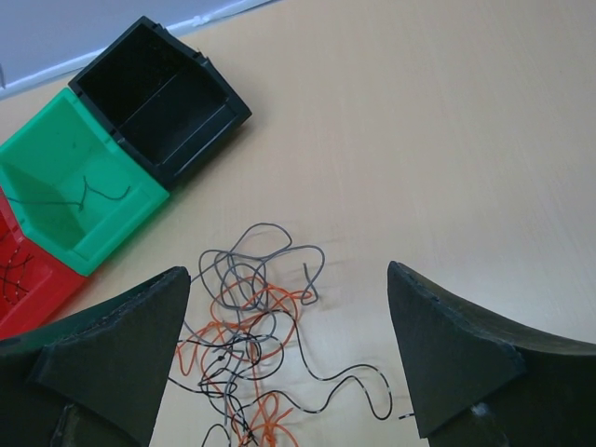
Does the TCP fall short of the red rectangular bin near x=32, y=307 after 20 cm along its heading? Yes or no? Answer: No
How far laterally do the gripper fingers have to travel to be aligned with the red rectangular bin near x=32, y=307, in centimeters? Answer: Left 25.7 cm
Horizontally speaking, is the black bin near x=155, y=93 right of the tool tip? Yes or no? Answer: No
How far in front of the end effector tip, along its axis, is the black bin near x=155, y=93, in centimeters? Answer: 35.3 cm
